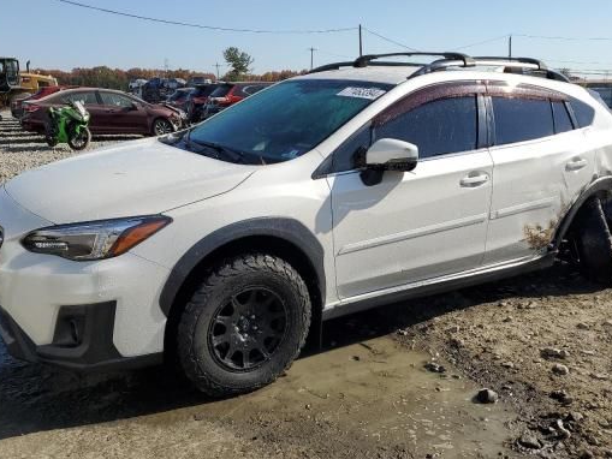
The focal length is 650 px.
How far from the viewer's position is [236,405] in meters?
3.42

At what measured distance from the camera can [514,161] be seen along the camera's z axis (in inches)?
172

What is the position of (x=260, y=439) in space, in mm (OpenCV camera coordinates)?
(-218, 1003, 3109)

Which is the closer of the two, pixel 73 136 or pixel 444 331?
pixel 444 331

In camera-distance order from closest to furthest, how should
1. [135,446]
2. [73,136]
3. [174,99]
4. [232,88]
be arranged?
[135,446] → [73,136] → [232,88] → [174,99]

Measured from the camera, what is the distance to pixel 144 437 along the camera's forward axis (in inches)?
123

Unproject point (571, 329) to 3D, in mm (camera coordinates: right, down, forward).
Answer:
(1822, 688, 4443)

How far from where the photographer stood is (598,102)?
518cm

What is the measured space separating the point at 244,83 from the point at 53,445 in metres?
18.4

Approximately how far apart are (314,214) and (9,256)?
1521 millimetres

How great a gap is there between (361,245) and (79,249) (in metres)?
1.53

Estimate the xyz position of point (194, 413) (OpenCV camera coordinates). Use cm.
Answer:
(-57, 94, 333)

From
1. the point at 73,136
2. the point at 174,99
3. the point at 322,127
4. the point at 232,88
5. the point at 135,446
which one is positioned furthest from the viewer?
the point at 174,99

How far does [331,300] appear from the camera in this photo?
3.70m

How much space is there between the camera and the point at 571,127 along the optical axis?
485cm

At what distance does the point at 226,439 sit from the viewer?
3108mm

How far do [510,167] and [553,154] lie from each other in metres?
0.49

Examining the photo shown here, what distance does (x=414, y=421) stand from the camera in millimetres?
3284

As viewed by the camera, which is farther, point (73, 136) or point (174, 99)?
point (174, 99)

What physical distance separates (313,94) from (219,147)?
2.52ft

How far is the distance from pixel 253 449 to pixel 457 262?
6.23 feet

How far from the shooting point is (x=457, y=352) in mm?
4093

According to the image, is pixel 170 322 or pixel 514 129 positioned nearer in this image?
pixel 170 322
